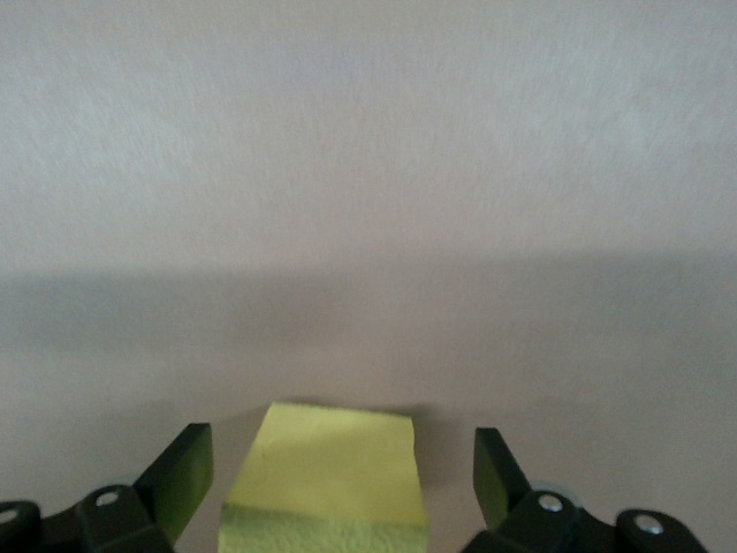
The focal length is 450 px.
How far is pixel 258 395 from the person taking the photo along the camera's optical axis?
182mm

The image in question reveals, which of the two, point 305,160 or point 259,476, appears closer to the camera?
point 259,476

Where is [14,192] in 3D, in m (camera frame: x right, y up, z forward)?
(-0.136, 0.034, 0.168)

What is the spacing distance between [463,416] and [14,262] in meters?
0.188

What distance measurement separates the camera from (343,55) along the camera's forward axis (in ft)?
0.524

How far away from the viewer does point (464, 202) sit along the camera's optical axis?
169mm

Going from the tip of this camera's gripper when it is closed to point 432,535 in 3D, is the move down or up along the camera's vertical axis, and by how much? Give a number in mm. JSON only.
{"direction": "down", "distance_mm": 47}

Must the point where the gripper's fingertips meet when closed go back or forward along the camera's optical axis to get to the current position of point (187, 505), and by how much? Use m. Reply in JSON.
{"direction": "back", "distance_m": 0.033}

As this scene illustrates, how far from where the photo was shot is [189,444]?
134 millimetres

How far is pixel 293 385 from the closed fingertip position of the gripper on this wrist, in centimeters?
3.4

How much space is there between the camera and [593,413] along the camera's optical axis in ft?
0.598

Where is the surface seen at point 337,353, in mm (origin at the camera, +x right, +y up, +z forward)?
(-14, -29, 179)

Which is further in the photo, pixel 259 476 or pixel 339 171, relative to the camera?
pixel 339 171

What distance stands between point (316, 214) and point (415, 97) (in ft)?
0.185

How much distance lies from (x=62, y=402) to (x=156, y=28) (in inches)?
5.95

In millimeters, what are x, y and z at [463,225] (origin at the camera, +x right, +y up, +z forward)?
(35, 21, 170)

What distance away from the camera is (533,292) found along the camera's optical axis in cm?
17.5

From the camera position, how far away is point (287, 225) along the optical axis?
17.0 centimetres

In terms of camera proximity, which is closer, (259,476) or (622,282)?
(259,476)

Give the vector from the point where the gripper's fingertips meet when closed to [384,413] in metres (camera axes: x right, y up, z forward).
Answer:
(0.015, 0.008, 0.019)

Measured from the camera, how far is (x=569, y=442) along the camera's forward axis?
0.184 m

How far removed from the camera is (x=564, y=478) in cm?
18.6

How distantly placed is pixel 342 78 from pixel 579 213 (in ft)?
0.335

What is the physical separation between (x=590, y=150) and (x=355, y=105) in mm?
89

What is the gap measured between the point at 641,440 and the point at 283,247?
0.548ft
